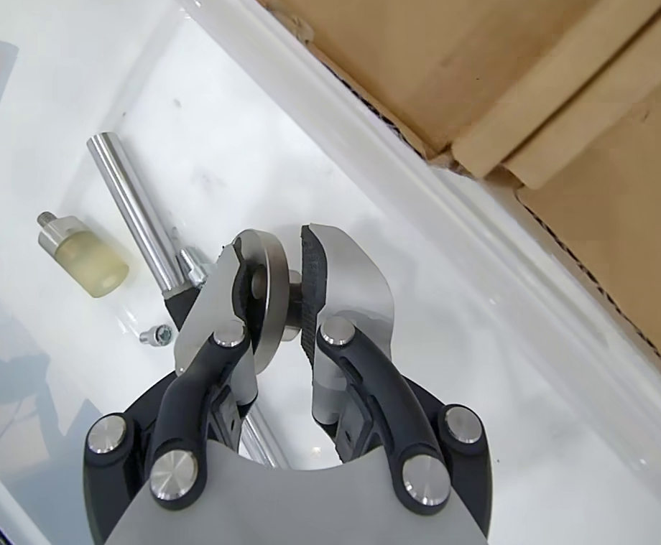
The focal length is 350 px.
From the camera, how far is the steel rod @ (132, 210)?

175 millimetres

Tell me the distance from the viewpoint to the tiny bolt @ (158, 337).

200 millimetres

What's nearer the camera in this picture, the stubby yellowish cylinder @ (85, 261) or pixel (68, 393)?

the stubby yellowish cylinder @ (85, 261)

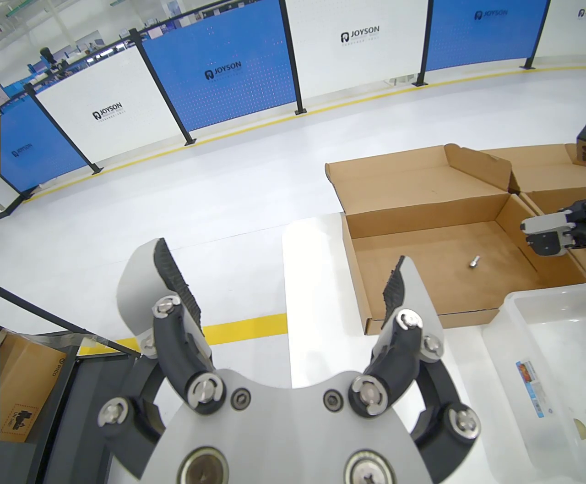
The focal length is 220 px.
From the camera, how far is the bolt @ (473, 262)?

376 millimetres

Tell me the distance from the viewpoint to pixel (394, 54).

2128 millimetres

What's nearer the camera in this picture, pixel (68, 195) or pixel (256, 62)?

pixel (256, 62)

